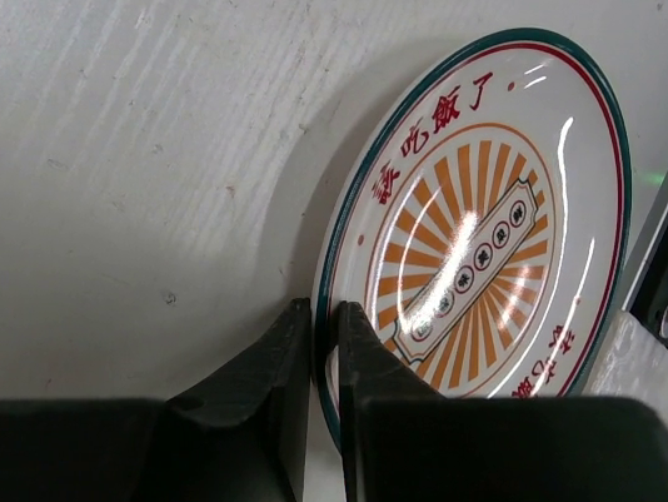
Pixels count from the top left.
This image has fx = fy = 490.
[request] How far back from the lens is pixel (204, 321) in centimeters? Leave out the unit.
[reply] 12.6
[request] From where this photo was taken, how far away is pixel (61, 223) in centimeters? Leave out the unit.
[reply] 10.2
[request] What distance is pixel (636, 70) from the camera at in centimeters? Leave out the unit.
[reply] 22.0
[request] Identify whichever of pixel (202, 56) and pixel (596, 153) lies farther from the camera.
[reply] pixel (596, 153)
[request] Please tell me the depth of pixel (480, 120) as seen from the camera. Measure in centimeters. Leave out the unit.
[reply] 15.9
